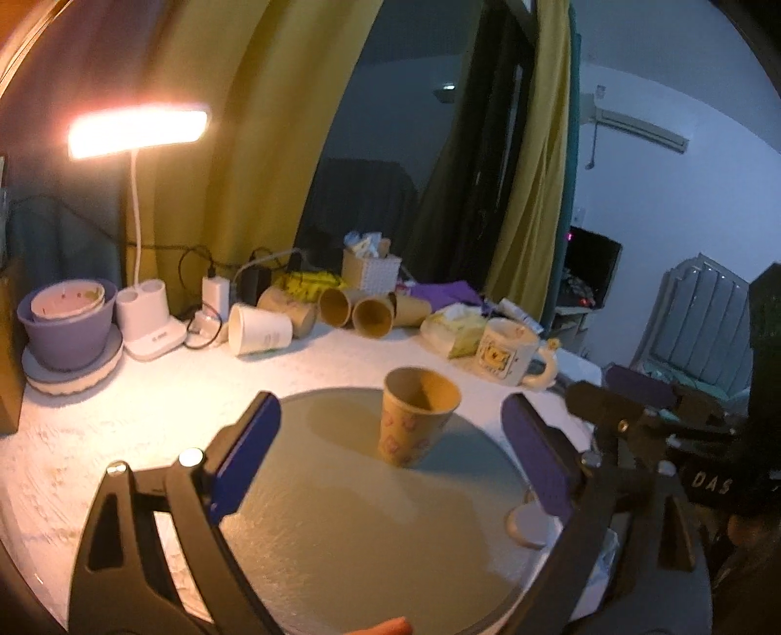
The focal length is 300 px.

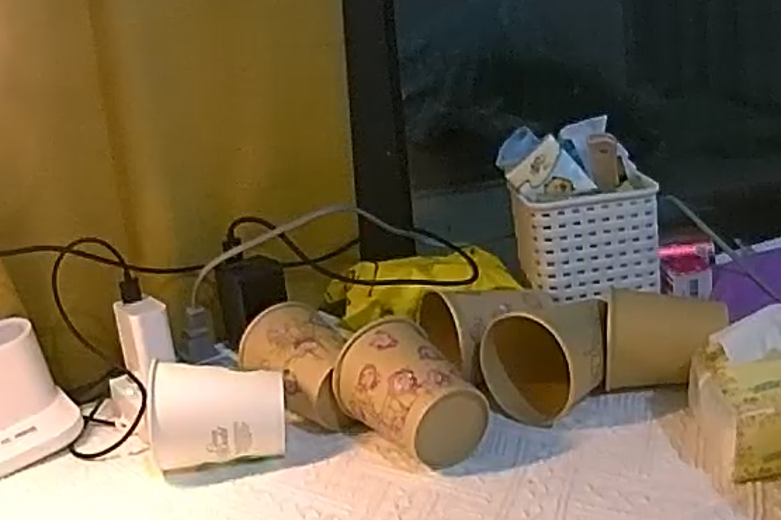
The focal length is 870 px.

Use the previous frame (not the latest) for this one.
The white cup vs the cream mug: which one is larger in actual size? The cream mug.
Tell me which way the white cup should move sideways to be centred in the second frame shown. Right.
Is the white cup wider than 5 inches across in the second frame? No.
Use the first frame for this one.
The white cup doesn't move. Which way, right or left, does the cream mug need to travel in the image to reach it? Left.
